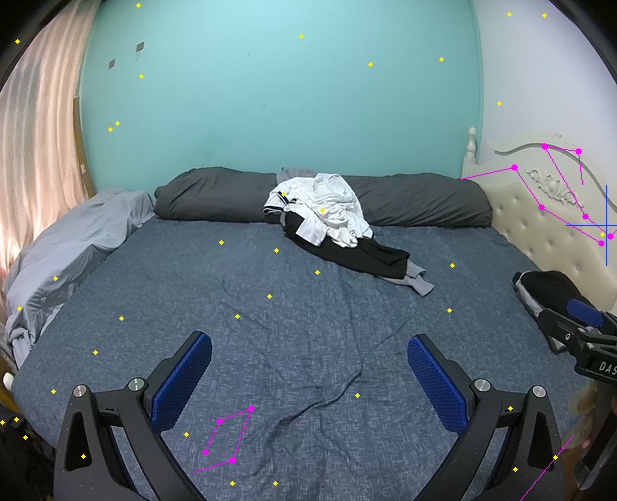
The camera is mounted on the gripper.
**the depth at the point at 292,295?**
64.4 cm.

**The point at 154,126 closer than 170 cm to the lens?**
Yes.

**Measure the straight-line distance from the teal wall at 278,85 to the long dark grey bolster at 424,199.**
94.5 cm.

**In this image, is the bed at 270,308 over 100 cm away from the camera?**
No.

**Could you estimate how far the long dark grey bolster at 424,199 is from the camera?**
100.5 cm.

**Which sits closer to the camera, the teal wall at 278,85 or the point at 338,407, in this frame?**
The point at 338,407.

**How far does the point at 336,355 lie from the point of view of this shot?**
48.2 cm.

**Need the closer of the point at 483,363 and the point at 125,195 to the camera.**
The point at 483,363.

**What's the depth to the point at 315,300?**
63.0 cm.

